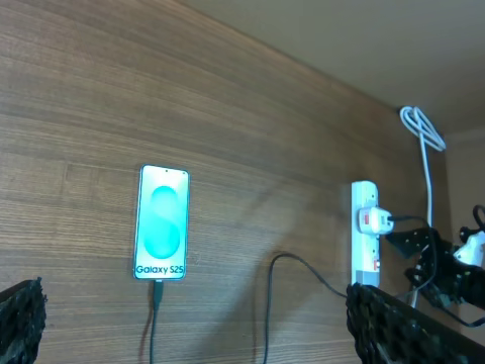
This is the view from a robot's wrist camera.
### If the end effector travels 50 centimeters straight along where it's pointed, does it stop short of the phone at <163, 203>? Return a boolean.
false

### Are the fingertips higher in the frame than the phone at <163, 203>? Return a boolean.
False.

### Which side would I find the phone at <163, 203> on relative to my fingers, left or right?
Left, as far as I can tell.

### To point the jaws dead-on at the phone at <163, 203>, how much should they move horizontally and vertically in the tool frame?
It's 5.2 centimeters to the left and 14.3 centimeters down in the gripper's frame.

